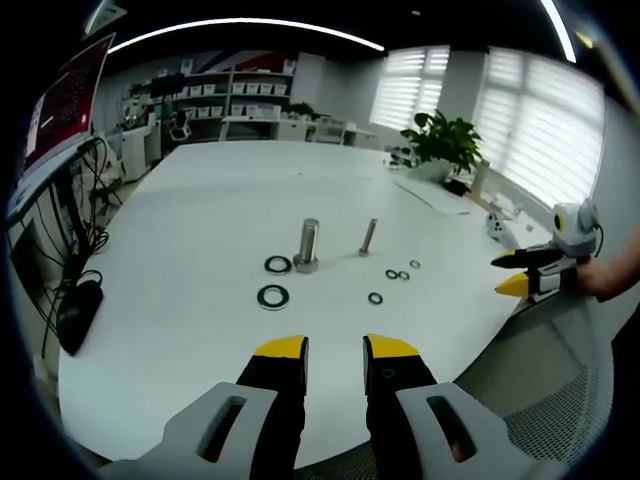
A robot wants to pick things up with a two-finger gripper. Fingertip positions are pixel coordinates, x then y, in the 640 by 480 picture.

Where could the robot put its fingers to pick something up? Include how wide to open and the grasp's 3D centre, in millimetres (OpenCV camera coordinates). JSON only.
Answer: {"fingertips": [[296, 231], [321, 256]], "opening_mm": 58, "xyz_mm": [-28, -1, 262]}

